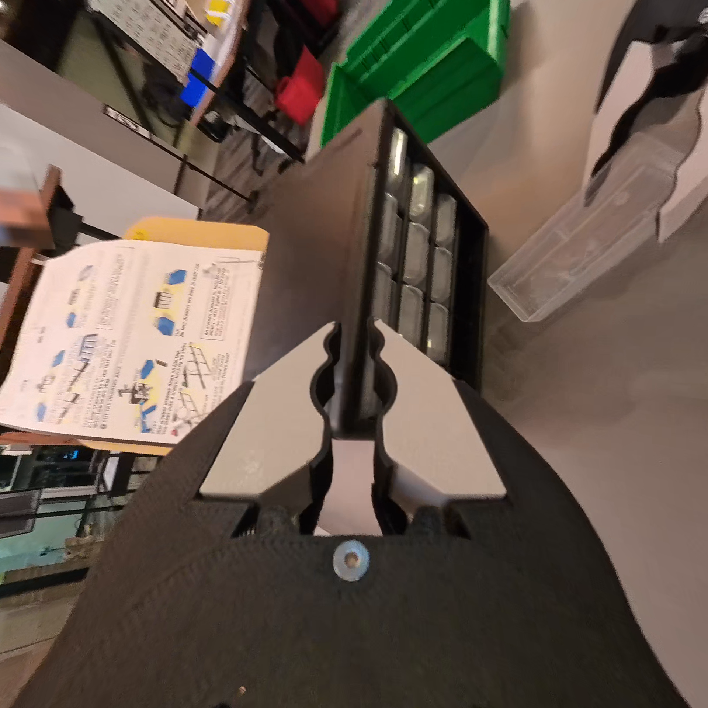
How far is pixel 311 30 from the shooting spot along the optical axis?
8.575 ft

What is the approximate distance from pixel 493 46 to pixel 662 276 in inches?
13.77

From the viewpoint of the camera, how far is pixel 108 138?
443.4 cm

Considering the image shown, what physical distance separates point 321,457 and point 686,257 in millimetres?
351

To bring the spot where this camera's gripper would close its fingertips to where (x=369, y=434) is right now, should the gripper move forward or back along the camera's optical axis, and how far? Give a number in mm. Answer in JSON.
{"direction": "forward", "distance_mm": 53}

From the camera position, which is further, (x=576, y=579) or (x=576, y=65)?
(x=576, y=65)

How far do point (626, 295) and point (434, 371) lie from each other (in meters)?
0.28

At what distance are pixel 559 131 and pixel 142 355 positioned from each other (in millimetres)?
589

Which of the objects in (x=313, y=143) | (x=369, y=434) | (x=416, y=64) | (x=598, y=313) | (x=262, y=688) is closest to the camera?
(x=262, y=688)

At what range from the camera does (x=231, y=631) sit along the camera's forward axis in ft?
0.14

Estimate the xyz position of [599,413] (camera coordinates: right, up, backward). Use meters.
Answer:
(0.219, -0.053, -0.264)

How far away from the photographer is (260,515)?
0.06 m

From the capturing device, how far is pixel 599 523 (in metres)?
0.25

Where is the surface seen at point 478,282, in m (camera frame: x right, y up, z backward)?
(0.147, 0.085, -0.351)

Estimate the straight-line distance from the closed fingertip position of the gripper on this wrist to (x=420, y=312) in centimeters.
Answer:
11.8

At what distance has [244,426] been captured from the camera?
79mm

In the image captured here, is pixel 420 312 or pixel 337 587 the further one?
pixel 420 312

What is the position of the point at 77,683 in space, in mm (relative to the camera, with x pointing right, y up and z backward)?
(-35, -42, -38)

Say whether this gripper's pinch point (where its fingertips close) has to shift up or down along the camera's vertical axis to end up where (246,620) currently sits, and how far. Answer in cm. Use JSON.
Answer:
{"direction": "down", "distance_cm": 5.4}

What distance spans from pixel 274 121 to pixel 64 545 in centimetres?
493.9

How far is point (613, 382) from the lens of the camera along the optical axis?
0.860 feet

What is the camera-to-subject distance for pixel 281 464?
6.9 cm

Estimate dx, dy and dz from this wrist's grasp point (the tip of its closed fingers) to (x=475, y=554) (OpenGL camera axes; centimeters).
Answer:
(2.0, -4.9, 10.2)

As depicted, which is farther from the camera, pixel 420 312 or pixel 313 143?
pixel 313 143

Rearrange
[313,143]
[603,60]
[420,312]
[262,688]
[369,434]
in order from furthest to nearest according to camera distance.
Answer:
[313,143] > [603,60] > [420,312] > [369,434] > [262,688]

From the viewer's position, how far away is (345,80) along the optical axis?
581mm

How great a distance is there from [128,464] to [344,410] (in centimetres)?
194.0
